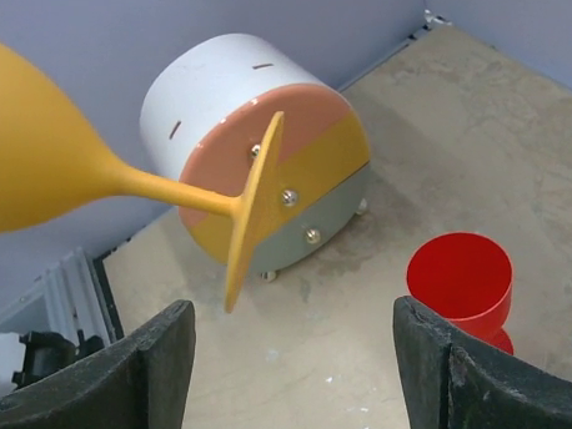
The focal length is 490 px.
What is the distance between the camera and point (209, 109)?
0.502 metres

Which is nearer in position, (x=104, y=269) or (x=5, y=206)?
(x=5, y=206)

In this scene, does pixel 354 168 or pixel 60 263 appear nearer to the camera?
pixel 354 168

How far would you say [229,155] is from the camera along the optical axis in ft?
1.638

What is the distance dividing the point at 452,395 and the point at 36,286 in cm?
88.7

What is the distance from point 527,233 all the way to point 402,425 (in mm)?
263

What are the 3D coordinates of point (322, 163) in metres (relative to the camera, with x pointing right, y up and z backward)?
(0.042, 0.056, -0.558)

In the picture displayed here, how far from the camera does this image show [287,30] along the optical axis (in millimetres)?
790

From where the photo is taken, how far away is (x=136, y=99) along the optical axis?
2.433 feet

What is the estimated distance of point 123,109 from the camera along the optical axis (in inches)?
29.19

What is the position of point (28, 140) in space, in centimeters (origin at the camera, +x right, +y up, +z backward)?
(-8.5, 2.4, -16.4)

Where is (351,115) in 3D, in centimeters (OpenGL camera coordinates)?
(7.2, 10.7, -54.2)

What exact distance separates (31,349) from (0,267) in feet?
1.022

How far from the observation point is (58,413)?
0.220ft

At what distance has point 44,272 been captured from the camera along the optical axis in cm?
84.8

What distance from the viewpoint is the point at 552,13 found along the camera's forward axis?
24.63 inches

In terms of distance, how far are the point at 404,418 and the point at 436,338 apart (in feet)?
1.452

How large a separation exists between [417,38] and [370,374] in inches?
23.54

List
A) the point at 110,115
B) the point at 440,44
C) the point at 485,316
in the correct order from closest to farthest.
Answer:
the point at 485,316
the point at 110,115
the point at 440,44

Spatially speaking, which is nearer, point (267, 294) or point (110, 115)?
point (267, 294)

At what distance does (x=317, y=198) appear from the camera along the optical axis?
586 mm

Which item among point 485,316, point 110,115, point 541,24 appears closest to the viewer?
point 485,316
